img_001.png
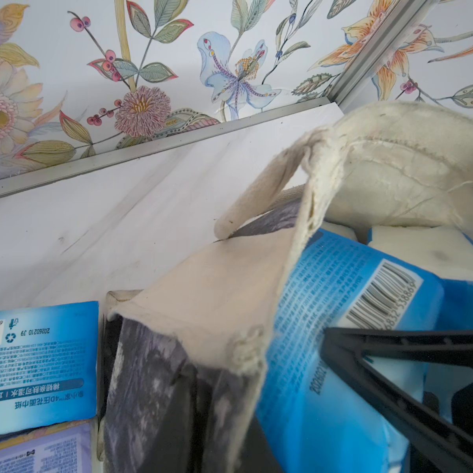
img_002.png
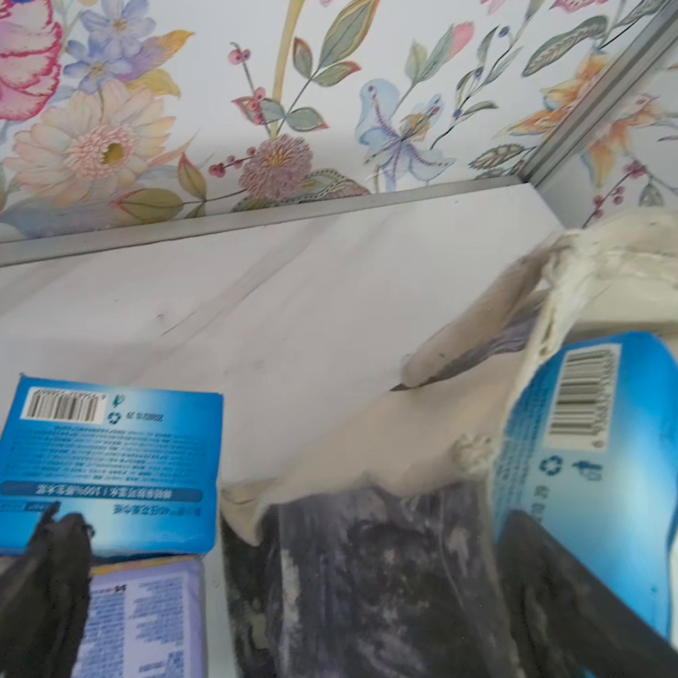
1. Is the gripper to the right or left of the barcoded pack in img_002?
right
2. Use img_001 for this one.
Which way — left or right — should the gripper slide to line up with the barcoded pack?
left
